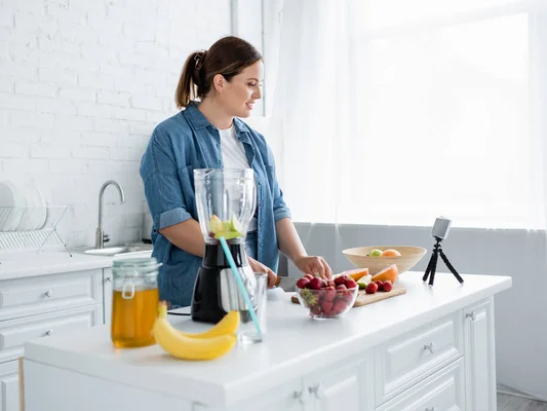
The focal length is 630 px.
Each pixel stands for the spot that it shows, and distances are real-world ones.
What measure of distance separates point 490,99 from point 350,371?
279cm

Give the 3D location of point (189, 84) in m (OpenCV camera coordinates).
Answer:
(-0.30, -0.43, 2.20)

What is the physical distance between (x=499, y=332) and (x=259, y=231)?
7.03ft

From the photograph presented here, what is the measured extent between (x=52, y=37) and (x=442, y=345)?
2772 mm

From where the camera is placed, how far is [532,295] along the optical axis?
3601mm

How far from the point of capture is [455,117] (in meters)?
3.94

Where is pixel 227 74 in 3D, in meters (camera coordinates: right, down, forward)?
(-0.16, -0.44, 2.10)

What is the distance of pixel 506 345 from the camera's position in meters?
3.70

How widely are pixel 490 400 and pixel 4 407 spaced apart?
1.97m

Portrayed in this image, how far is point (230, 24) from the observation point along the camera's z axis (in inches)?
185

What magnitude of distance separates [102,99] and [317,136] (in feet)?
4.99

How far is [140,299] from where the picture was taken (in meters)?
1.28

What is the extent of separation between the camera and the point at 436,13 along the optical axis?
402 cm

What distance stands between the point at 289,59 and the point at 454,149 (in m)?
1.42

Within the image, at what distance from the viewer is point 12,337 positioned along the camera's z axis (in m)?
2.67

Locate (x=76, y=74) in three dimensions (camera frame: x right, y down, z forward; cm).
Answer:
(-115, -77, 365)

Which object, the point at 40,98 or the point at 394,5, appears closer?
the point at 40,98

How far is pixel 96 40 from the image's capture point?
12.4 ft

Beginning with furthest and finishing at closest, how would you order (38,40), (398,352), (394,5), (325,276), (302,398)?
1. (394,5)
2. (38,40)
3. (325,276)
4. (398,352)
5. (302,398)

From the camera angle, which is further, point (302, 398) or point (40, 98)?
point (40, 98)

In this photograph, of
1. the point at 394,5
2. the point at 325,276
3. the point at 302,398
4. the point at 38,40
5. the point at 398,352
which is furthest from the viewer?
the point at 394,5

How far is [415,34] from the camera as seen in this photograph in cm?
412

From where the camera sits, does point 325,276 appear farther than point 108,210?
No
